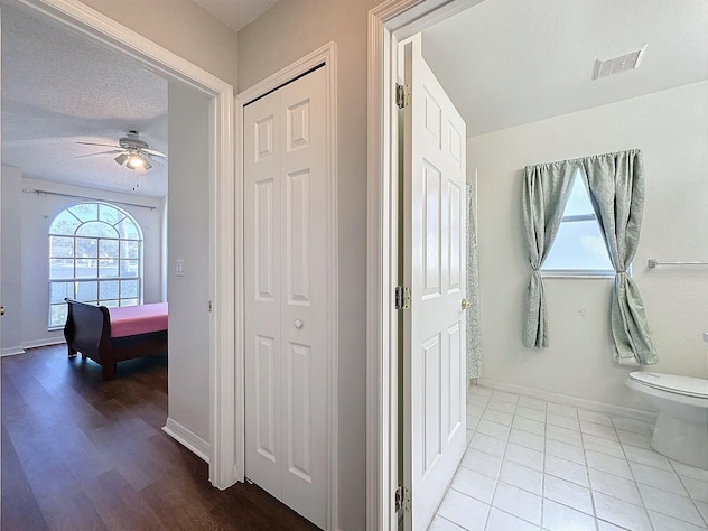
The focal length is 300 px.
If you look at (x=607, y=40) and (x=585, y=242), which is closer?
(x=607, y=40)

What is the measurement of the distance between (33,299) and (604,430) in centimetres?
697

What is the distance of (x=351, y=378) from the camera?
120 centimetres

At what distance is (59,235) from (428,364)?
6119 mm

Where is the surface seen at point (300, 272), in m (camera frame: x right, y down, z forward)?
(-0.24, 0.03, 1.37)

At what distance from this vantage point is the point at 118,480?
1.65 metres

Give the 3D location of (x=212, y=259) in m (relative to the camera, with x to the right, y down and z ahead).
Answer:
(-0.75, -0.03, 1.59)

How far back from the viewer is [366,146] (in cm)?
115

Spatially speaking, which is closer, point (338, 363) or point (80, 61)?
point (338, 363)

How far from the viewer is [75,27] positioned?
3.71 feet

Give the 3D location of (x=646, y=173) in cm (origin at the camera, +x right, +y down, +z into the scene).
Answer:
(214, -68, 220)

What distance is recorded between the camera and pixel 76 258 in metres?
4.97

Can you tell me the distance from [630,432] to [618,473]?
1.88ft

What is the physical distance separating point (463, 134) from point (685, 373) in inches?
90.2

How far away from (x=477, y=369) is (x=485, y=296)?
0.67 metres

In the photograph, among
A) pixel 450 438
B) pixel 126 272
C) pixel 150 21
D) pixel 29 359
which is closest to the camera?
pixel 150 21

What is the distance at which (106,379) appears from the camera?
10.2ft

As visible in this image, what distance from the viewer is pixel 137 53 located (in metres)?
1.28

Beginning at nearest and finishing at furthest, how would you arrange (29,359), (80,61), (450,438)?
1. (450,438)
2. (80,61)
3. (29,359)

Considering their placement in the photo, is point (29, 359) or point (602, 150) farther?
point (29, 359)

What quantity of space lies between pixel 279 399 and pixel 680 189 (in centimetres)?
299

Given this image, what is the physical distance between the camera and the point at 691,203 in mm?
2091

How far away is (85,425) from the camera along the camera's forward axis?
223 cm
